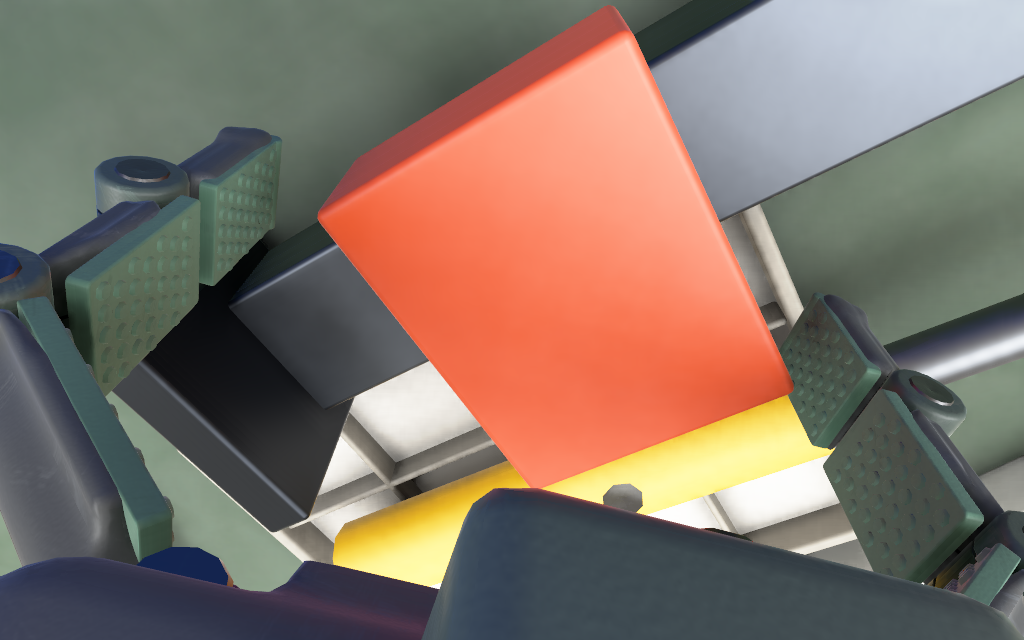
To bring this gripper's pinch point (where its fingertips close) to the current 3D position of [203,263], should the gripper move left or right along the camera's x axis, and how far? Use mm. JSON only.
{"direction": "left", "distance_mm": 74}

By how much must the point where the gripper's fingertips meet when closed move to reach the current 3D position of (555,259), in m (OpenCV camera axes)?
(0.000, 0.004, -0.036)

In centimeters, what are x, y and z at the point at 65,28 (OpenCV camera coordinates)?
(-13.7, -9.0, 20.3)

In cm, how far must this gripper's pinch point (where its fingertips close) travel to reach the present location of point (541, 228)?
4.0

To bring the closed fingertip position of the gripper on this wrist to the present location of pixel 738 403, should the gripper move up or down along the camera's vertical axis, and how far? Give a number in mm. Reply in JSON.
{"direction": "down", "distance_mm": 35}

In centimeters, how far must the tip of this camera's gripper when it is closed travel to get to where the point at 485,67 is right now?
7.2

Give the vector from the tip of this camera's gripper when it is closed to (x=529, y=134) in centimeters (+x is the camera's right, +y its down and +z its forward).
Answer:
(-0.5, -1.8, -5.0)

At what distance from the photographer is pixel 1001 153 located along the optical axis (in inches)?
8.35

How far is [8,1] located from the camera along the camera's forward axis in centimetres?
20.0

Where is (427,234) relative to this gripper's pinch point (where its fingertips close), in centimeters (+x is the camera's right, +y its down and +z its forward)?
(-2.5, -0.1, -3.8)

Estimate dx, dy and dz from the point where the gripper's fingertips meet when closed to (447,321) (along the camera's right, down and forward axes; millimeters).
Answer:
(-23, 16, -27)

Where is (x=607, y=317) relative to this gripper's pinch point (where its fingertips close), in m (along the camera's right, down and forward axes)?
(0.012, 0.016, -0.029)

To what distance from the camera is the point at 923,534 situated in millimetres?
116

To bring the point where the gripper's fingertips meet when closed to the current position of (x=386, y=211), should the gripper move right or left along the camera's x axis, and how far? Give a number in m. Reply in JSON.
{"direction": "left", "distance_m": 0.033}

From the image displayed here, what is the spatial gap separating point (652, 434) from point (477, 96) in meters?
0.09

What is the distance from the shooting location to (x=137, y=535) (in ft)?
0.23

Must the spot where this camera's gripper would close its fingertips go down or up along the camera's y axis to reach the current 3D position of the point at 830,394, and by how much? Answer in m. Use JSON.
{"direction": "down", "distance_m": 0.033}

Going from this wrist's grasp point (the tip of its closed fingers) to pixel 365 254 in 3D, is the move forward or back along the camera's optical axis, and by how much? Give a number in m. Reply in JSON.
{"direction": "back", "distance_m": 0.035}

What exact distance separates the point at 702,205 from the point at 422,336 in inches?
2.56

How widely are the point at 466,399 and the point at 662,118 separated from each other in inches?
3.00
